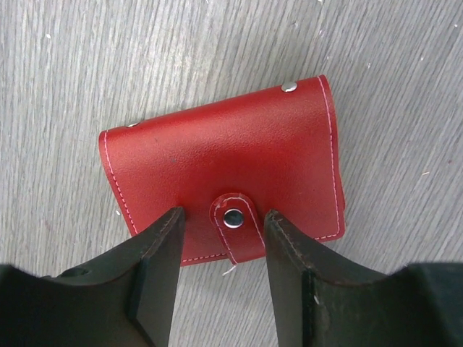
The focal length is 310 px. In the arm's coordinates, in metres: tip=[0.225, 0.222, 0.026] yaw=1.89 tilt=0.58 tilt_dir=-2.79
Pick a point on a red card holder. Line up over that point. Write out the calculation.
Red card holder: at (233, 158)
Spot straight below the gripper: (222, 215)
Offset right in the picture ≈ 0.005 m
Offset up in the picture ≈ 0.029 m
Picture right, in the arm's axes = (cos(yaw), sin(yaw)) = (cos(1.89), sin(1.89)) = (-0.314, 0.949)
Picture up, in the arm's axes = (-sin(yaw), cos(yaw)) = (-0.949, -0.314)
Move = offset right × picture right + offset up × picture up = 0.005 × (-0.314, 0.949) + 0.029 × (-0.949, -0.314) = (-0.029, -0.004) m
Goal = tip + move = (0.225, 0.222) + (-0.029, -0.004) = (0.196, 0.218) m
Length of the move = √((-0.029)² + (-0.004)²) = 0.029 m
Already lined up (within 0.02 m)? 0.029 ≥ 0.02, so no
